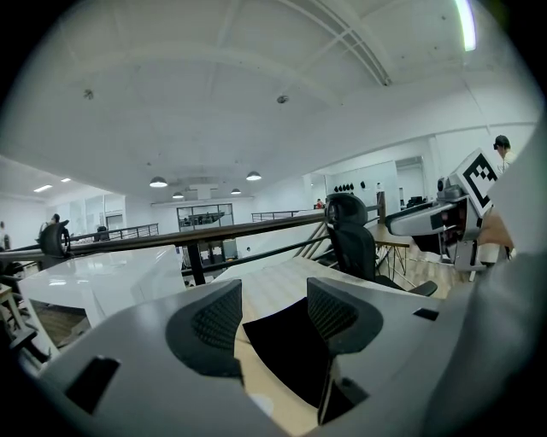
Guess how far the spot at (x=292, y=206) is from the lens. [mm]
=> 4894 mm
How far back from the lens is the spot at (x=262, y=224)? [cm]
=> 85.7 cm
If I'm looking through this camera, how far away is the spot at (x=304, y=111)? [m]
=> 2.593 m
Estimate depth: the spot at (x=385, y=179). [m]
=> 3.500 m
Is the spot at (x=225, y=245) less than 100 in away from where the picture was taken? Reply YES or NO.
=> NO
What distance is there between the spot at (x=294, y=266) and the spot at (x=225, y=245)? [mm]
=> 6581 mm
